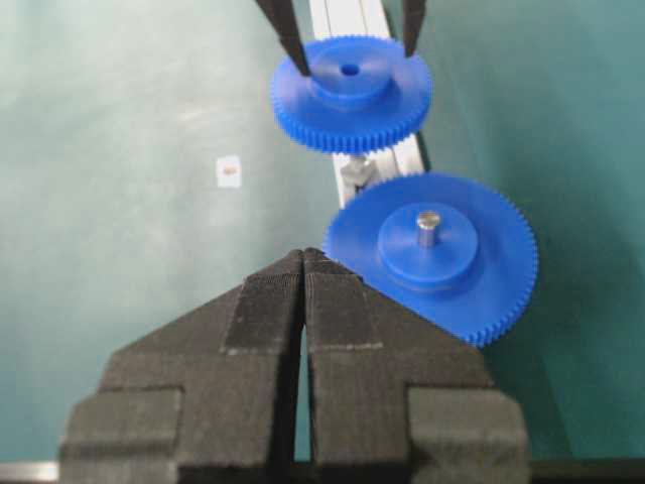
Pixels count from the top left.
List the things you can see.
Two blue gears, a metal pin, a light-coloured rail, a small pale patch with a mark on it, a green surface and dark gripper fingers.
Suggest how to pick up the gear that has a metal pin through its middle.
Grip it by the raised round hub and lift it straight up along the pin so it doesn't tilt and jam.
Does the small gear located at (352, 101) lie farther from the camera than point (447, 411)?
Yes.
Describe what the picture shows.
A dark gripper is in front of two blue toothed gears by a light-coloured rail on a green surface, with another pair of dark prongs at the upper gear.
